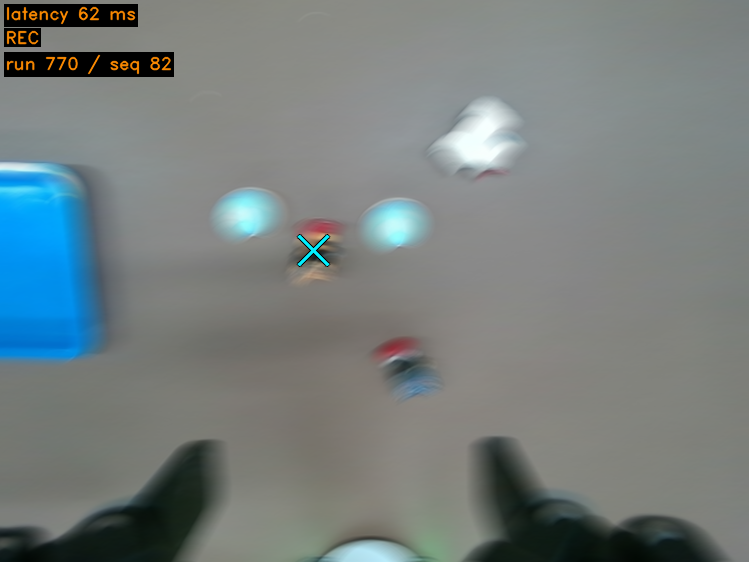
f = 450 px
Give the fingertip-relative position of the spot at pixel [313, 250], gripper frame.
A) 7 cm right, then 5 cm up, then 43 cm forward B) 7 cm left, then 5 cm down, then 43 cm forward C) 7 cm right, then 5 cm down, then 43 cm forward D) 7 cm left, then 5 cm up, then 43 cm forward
D
